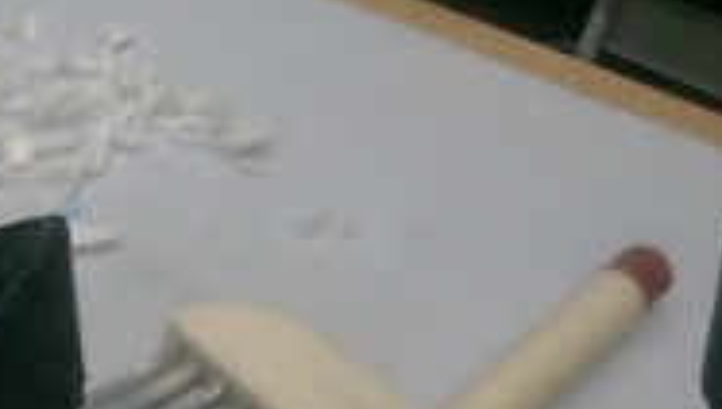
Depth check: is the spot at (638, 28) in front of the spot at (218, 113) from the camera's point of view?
No.
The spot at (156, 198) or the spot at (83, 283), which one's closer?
The spot at (83, 283).
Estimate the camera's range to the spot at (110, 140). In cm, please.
35.0 cm.
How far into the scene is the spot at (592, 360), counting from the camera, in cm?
29.5 cm.
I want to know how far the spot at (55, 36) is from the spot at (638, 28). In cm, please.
150.2 cm.
